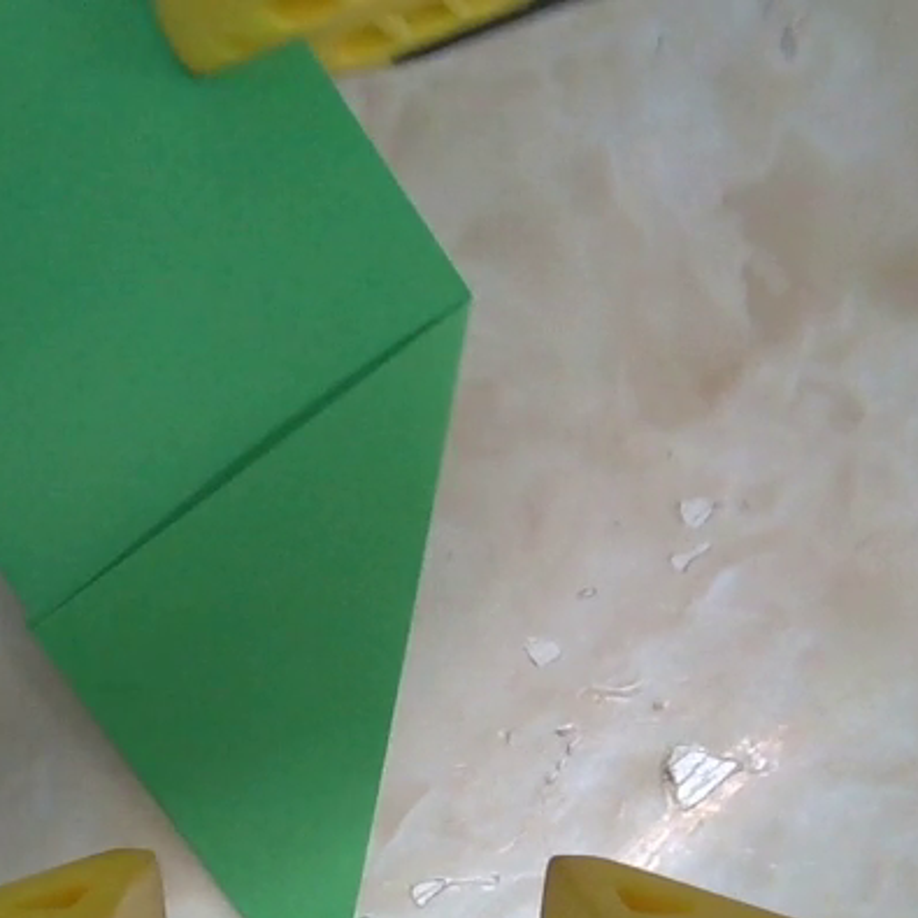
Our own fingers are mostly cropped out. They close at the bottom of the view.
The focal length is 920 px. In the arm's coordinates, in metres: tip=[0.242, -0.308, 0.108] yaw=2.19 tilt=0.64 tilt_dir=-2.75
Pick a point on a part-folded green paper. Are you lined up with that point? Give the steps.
Part-folded green paper: at (152, 349)
Where the gripper would land, going straight down: (278, 817)
Offset right in the image ≈ -0.026 m
Offset up in the image ≈ 0.081 m
Image right, in the arm's axes = (cos(yaw), sin(yaw)) = (cos(2.19), sin(2.19)) = (-0.580, 0.814)
Image up, in the arm's axes = (-sin(yaw), cos(yaw)) = (-0.814, -0.580)
Move = offset right · image right + offset up · image up = -0.026 · (-0.580, 0.814) + 0.081 · (-0.814, -0.580) = (-0.051, -0.068) m
Goal = tip + move = (0.242, -0.308) + (-0.051, -0.068) = (0.191, -0.376) m
Distance to move = √((-0.051)² + (-0.068)²) = 0.085 m
Lined up (within 0.02 m)? 0.085 ≥ 0.02, so no
